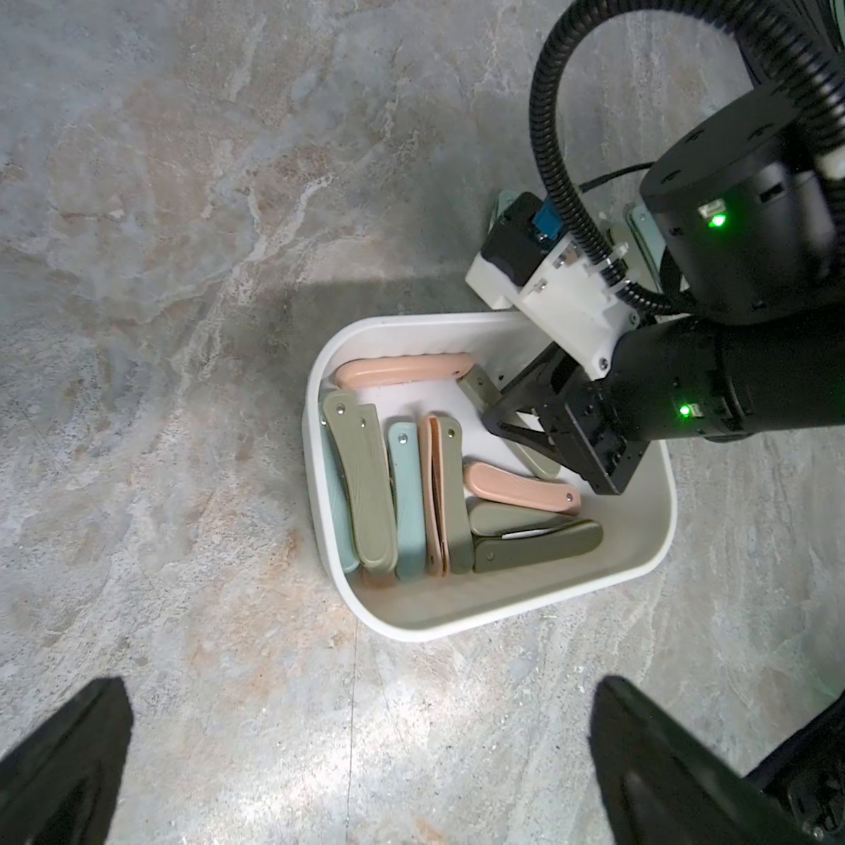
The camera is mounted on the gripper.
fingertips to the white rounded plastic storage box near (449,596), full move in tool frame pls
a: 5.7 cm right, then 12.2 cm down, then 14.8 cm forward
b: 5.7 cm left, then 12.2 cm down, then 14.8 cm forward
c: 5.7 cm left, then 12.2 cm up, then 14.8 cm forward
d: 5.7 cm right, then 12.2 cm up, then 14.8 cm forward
a

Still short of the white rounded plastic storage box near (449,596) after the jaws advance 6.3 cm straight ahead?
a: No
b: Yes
b

